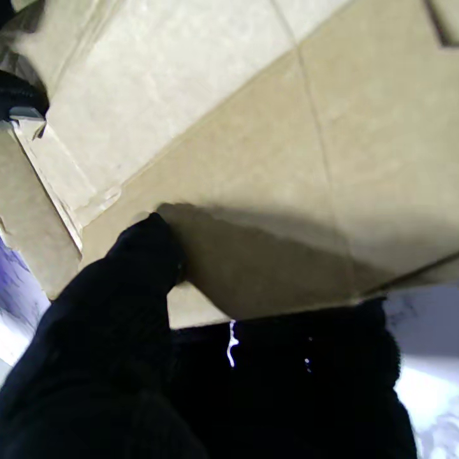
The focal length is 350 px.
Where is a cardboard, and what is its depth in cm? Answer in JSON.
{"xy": [349, 161], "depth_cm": 8.3}
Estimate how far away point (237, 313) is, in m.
0.113
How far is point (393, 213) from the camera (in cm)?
7.9
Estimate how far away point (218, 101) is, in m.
0.110
